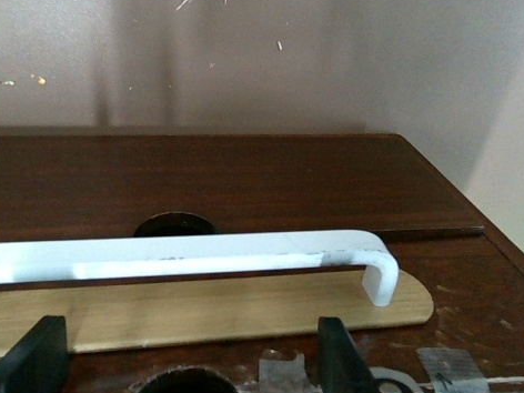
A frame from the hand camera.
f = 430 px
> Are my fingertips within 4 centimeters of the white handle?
No.
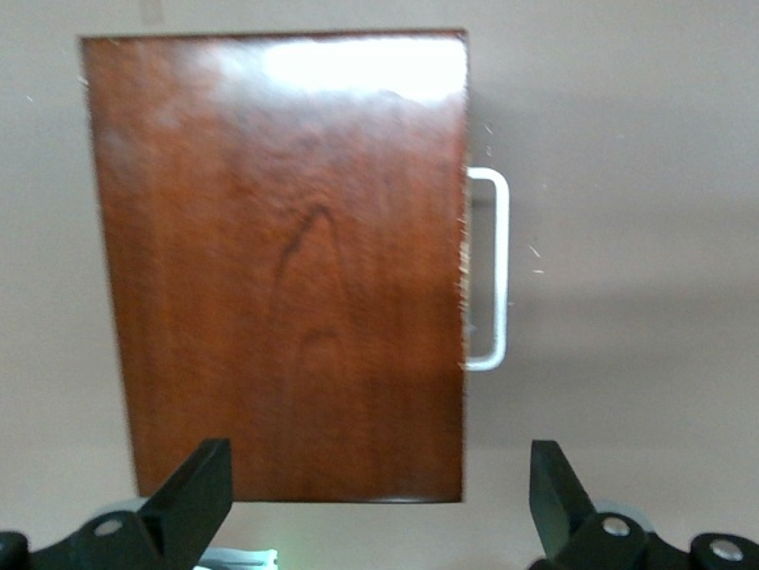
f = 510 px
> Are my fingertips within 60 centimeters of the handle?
Yes.
